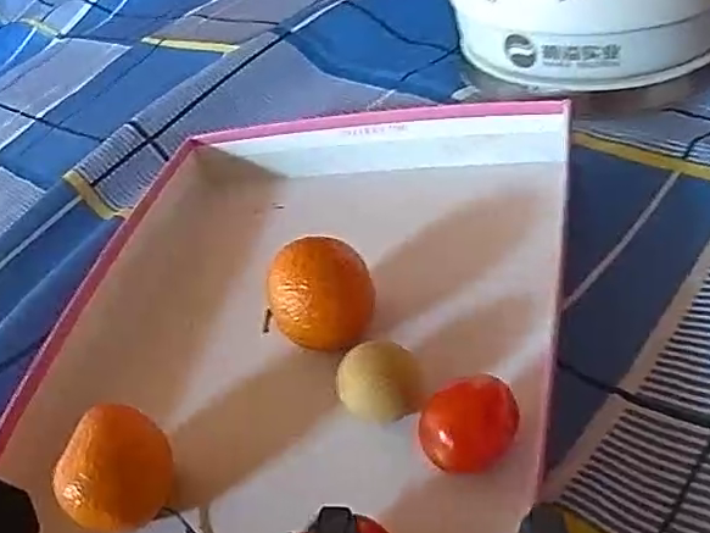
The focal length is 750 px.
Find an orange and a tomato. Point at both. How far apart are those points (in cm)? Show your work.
Orange: pixel (112, 471), depth: about 20.8 cm
Tomato: pixel (470, 422), depth: about 20.8 cm
Offset in the image plane: about 10.8 cm
Depth offset = 20.8 - 20.8 = 0.0 cm
Total distance = sqrt(offset in the image plane^2 + depth offset^2) = sqrt(10.8^2 + 0.0^2) = 10.8 cm
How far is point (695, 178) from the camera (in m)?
0.289
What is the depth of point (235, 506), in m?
0.230
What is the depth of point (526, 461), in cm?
21.9
